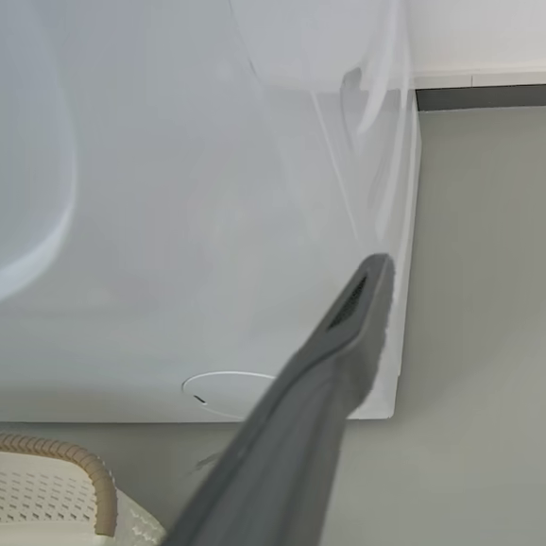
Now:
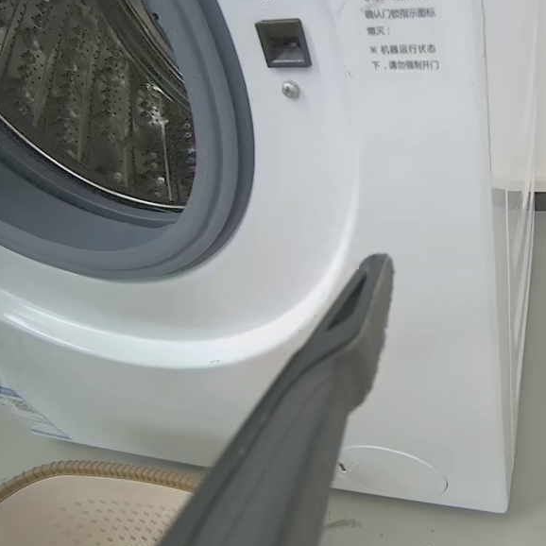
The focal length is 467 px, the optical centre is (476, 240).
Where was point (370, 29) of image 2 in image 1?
out of view
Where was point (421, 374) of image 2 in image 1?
[238, 285]
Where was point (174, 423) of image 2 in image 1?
out of view
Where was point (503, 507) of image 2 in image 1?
[388, 413]
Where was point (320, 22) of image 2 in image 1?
out of view
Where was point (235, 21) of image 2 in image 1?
out of view
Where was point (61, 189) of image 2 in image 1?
out of view
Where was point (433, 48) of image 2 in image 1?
out of view
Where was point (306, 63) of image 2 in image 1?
out of view
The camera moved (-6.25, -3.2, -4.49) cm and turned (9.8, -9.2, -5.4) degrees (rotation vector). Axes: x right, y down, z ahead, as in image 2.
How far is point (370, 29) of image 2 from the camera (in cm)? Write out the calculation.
In image 1: out of view, so can't triangulate
Depth by eye ≈ 19.4 cm
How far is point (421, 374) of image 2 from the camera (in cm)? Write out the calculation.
In image 1: (238, 285)
Lens distortion: small
Without the rotation = (238, 285) rotated by (-9.8, 9.2, 5.4) degrees = (315, 343)
Shift in x = 315 − 421 = -106 px
Pixels from centre = 315 − 476 = -161 px
Depth = (focal length × move right − pixels from centre × move ahead) ÷ shift = (467 × (-6.25) − (-161) × (-4.49)) ÷ (-106) = (-2918.75 − 722.89) ÷ (-106) = -3641.64 ÷ (-106) = 34.4 cm
